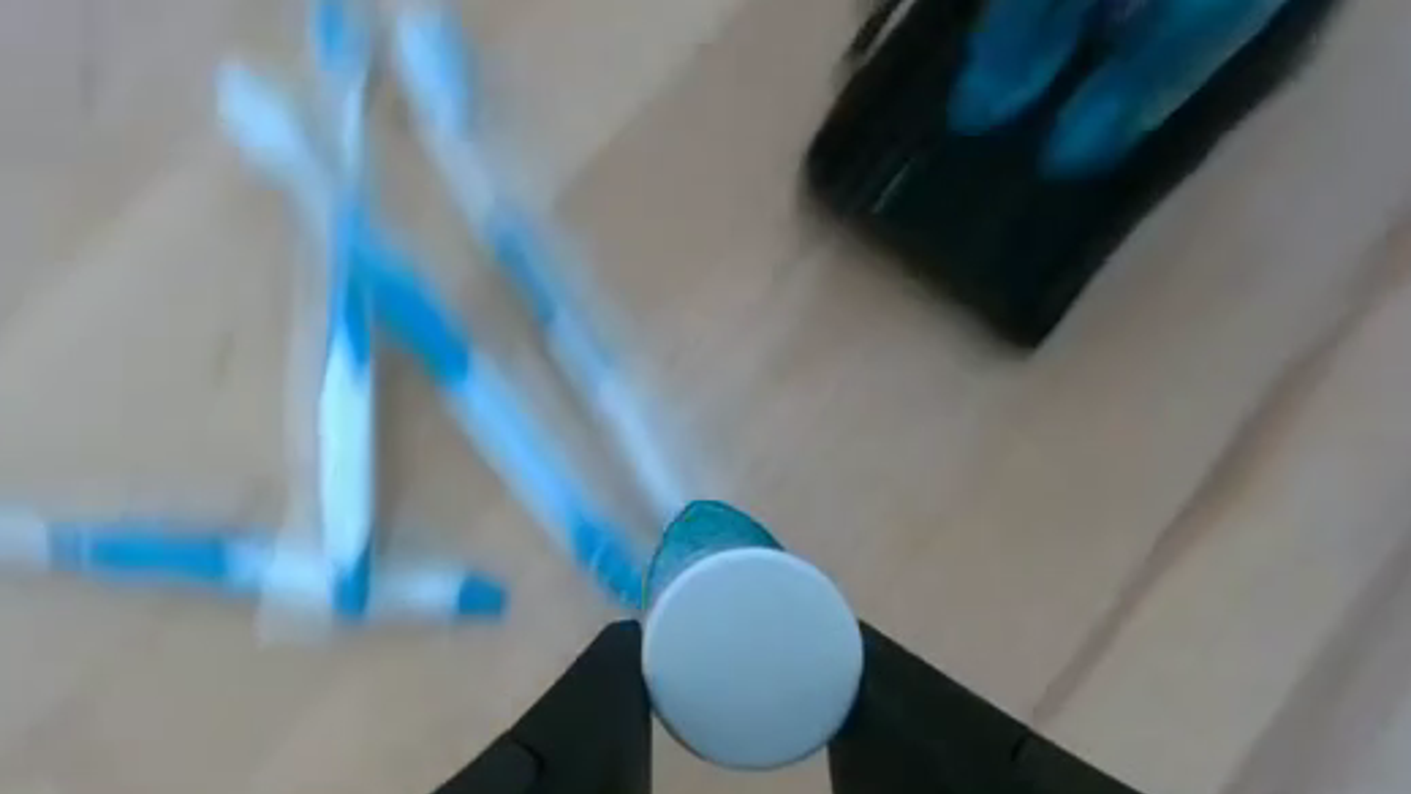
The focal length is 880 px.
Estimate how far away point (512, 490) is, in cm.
23.4
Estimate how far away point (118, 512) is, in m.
0.234
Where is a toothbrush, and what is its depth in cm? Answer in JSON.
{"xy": [433, 53], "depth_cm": 25.3}
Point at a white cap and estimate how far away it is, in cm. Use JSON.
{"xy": [754, 656], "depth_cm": 8.6}
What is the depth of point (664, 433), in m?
0.235
